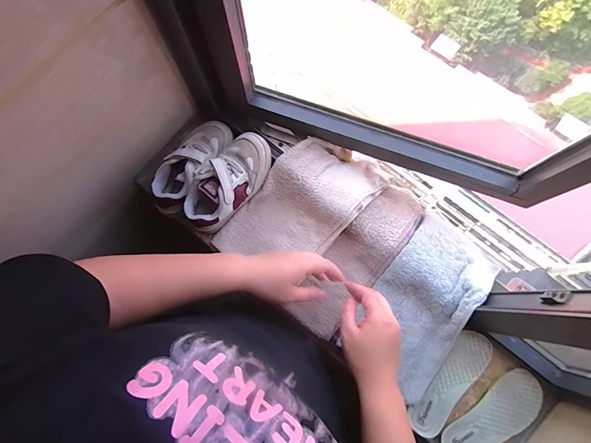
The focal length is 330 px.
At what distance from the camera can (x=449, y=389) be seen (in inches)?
21.48

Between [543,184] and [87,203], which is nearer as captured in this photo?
[543,184]

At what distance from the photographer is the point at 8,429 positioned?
0.173 m

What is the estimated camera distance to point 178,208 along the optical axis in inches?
22.48

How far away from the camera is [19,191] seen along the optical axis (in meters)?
0.432

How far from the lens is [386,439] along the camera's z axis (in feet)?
1.227

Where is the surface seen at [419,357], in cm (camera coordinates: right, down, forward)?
(20.0, 22.0, 54.2)

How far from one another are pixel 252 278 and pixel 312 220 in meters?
0.182

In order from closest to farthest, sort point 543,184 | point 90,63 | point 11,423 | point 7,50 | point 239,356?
point 11,423 < point 239,356 < point 7,50 < point 90,63 < point 543,184

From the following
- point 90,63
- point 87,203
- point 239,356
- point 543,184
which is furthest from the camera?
point 87,203

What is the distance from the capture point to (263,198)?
59.5 cm

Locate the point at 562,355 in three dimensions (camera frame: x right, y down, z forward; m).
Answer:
(0.459, 0.230, 0.583)

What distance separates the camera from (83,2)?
0.355 meters

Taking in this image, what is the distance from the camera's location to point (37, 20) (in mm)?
335

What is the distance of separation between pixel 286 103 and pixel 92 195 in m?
0.371

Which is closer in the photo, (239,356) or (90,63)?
(239,356)

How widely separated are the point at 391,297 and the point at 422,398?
0.159m

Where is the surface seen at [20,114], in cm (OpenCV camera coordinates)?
(-31.1, -12.1, 36.6)

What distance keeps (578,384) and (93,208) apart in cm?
82.6

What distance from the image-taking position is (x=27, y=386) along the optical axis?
7.58 inches

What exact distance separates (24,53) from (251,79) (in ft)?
0.991

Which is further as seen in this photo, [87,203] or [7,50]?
[87,203]

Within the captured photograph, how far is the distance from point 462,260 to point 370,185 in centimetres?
19.5
